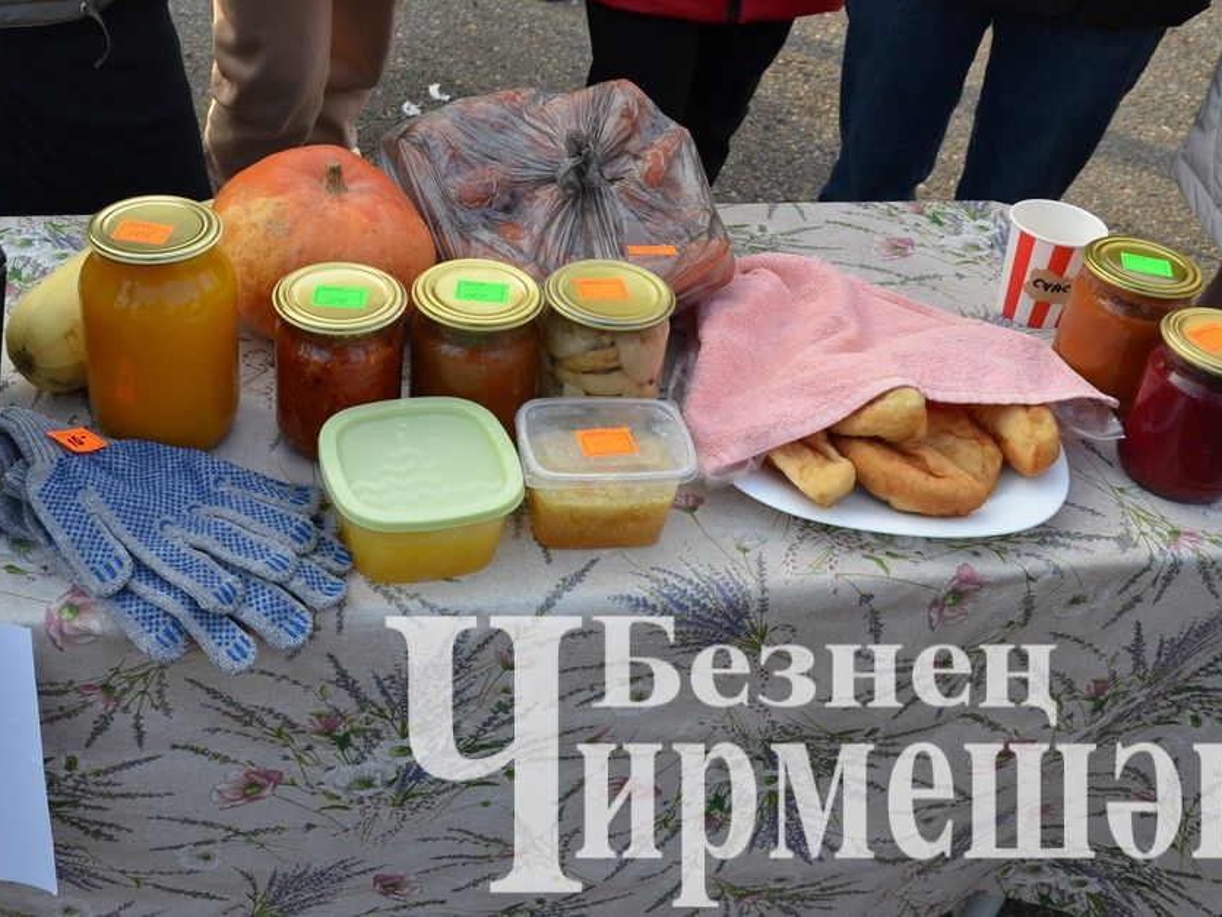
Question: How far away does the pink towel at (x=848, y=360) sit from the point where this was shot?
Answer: roughly 1081mm

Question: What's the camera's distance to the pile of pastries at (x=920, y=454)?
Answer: roughly 1051mm

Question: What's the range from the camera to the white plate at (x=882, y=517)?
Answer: roughly 1039mm

